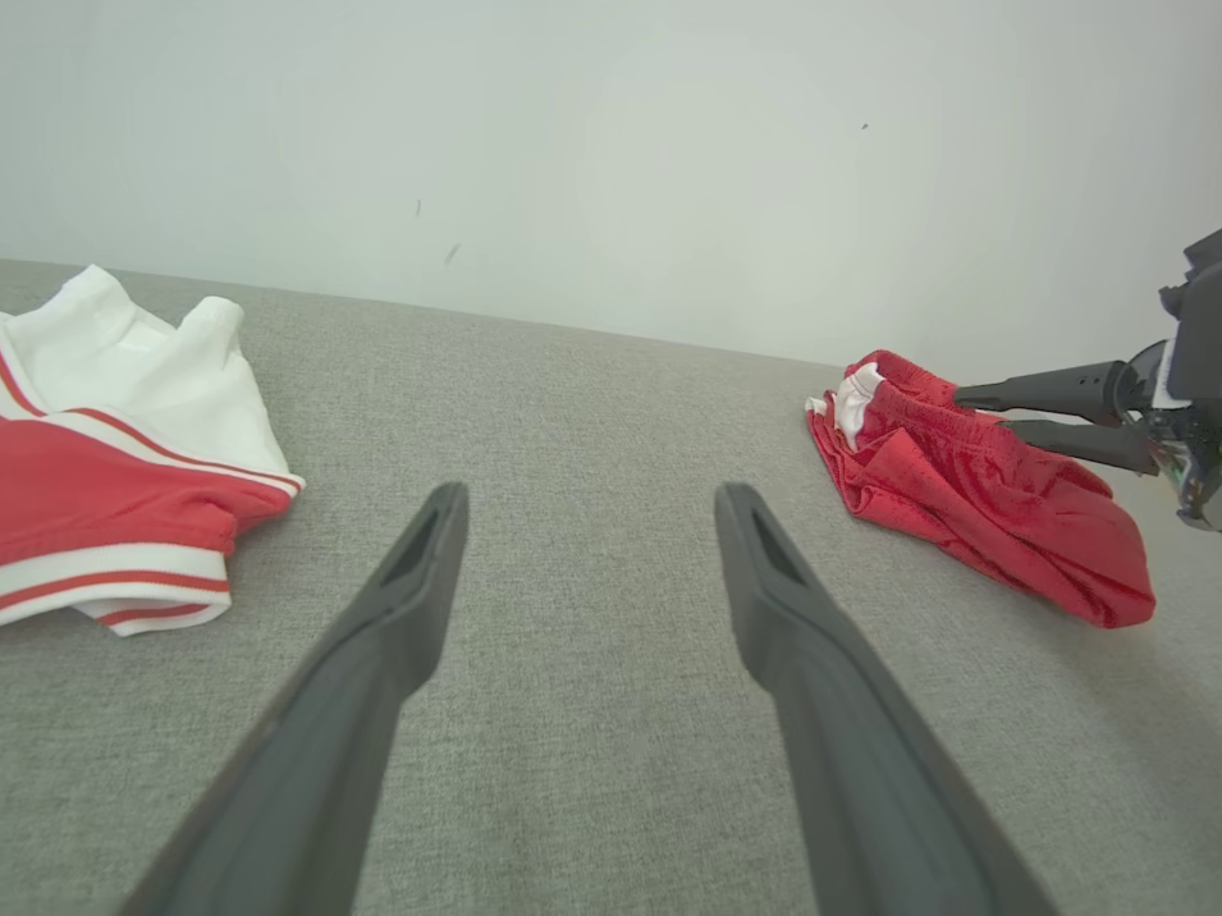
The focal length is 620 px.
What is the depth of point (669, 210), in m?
0.558
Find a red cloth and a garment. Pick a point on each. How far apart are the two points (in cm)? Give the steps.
Red cloth: pixel (939, 479), depth ≈ 31.0 cm
Garment: pixel (24, 463), depth ≈ 18.0 cm
Gap in the image plane ≈ 34.8 cm
Depth gap = 31.0 - 18.0 = 13.0 cm
Total distance = √(gap in the image plane² + depth gap²) = √(34.8² + 13.0²) = 37.1 cm
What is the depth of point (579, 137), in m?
0.503
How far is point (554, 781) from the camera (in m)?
0.183
